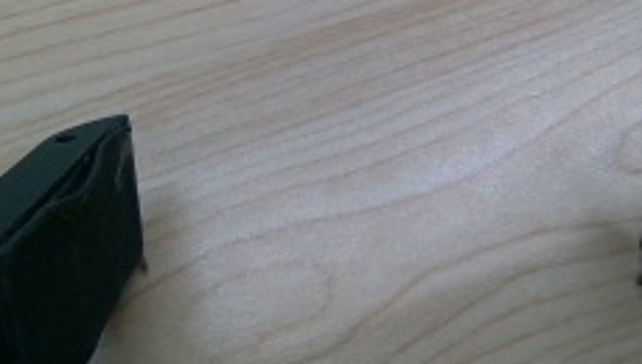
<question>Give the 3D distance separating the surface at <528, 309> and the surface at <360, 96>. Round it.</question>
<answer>around 2 in</answer>
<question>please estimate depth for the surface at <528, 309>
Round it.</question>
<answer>around 4 in</answer>
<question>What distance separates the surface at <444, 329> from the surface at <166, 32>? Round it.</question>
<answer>around 3 in</answer>
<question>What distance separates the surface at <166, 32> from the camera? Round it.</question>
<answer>around 5 in</answer>
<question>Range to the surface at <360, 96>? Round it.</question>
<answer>around 4 in</answer>
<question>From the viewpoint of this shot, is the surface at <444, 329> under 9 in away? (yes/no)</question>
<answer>yes</answer>
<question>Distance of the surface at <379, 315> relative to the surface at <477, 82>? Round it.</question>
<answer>around 2 in</answer>
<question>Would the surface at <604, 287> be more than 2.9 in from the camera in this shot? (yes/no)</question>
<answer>yes</answer>
